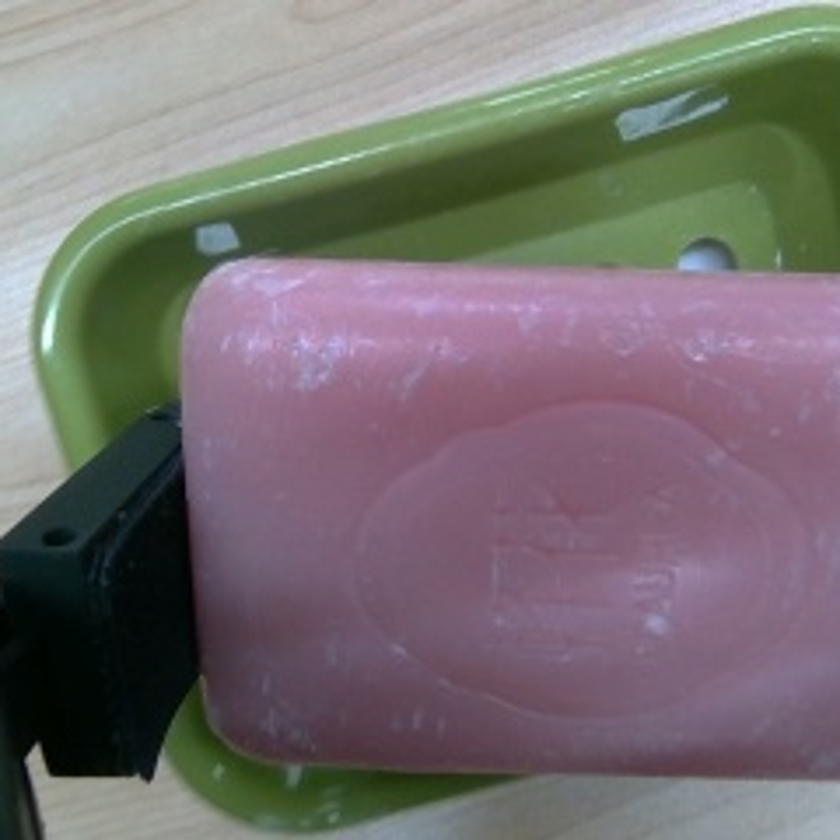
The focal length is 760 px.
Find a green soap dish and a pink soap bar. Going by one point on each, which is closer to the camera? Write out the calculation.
Green soap dish: pixel (761, 141), depth ~ 12.0 cm
Pink soap bar: pixel (582, 491), depth ~ 7.0 cm
Comparison: 7.0 < 12.0
Answer: pink soap bar
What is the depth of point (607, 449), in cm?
6.9
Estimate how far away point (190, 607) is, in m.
0.081
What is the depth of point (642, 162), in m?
0.120
